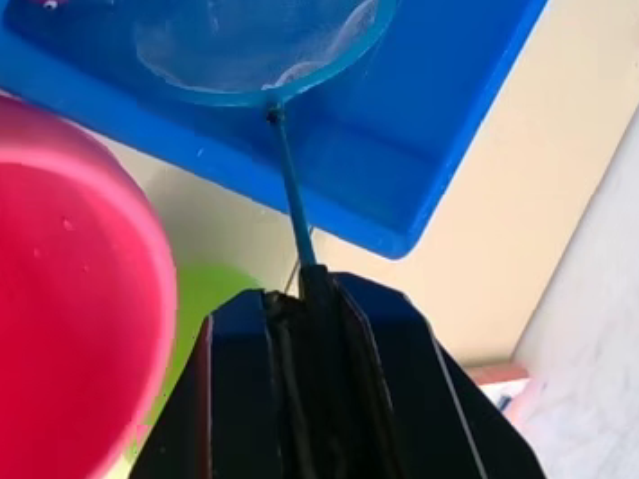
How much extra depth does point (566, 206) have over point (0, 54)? approximately 466 millimetres
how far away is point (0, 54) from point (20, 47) approximately 5 millimetres
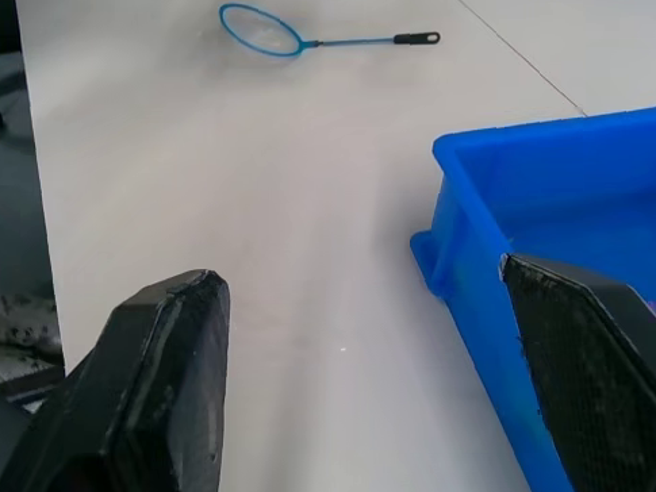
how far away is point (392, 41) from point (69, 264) approximately 328 millimetres
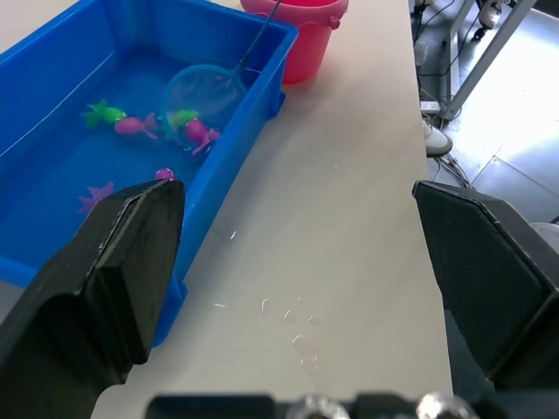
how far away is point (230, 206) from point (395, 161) approximately 178 millimetres
